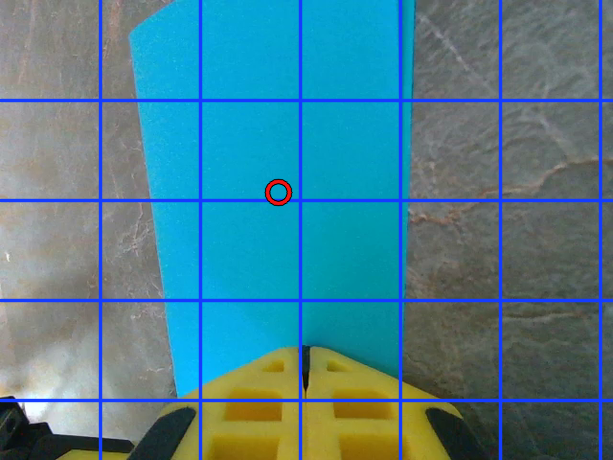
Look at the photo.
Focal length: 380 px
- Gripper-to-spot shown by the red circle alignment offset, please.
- left 0.3 inches, up 1.6 inches
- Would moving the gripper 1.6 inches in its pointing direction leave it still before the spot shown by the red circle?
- no
